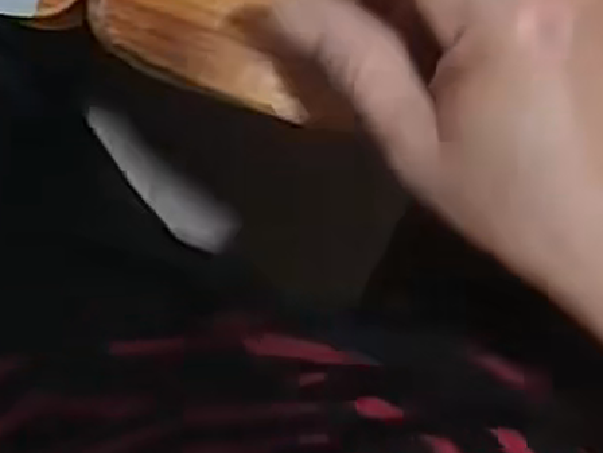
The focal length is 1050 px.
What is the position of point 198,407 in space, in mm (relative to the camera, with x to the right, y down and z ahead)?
(-37, 67, 412)

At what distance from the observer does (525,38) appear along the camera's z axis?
247mm

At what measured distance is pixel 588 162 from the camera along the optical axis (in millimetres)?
261

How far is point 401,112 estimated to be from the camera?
0.28m

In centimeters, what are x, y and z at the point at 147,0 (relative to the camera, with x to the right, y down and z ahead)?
(-4.9, -7.4, 34.8)

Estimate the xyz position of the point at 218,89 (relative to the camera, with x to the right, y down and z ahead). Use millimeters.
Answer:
(-26, -45, 350)

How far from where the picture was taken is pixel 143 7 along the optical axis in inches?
13.72

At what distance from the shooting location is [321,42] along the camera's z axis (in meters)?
0.29

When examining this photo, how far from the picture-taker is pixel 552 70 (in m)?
0.25

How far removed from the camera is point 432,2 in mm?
257

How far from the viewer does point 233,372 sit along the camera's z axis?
1.380ft

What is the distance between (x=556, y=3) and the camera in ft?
0.82
